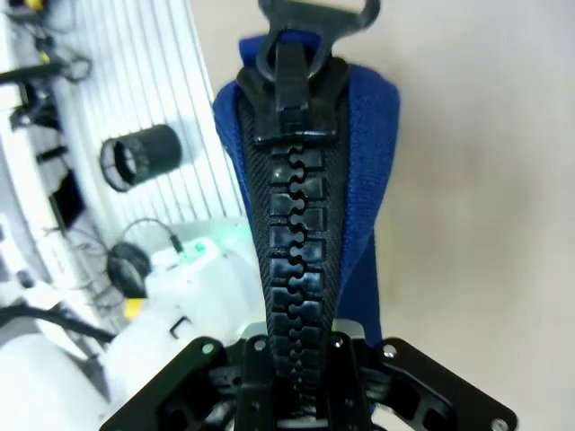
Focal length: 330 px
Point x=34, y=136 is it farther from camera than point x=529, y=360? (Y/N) Y
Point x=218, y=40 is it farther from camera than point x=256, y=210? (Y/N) Y
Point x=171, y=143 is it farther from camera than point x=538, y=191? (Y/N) Y
